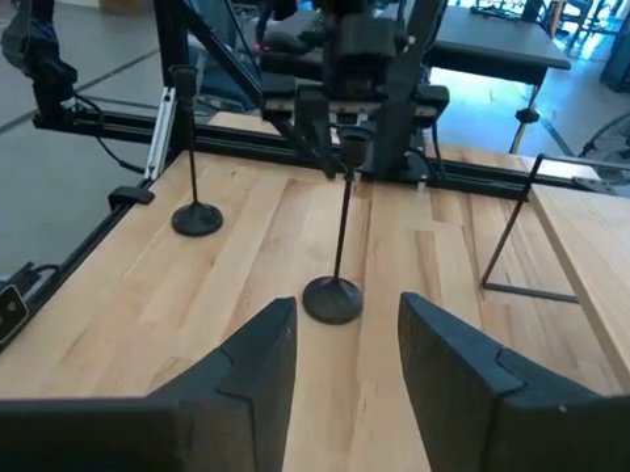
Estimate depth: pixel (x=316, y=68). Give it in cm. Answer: 105.4 centimetres
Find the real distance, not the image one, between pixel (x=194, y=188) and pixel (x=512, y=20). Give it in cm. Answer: 114.7 centimetres
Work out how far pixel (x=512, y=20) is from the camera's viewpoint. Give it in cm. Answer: 123.8 centimetres
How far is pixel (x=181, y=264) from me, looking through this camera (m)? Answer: 0.516 metres
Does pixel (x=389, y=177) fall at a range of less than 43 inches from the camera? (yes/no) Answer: yes
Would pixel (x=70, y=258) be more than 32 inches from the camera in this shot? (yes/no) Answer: no
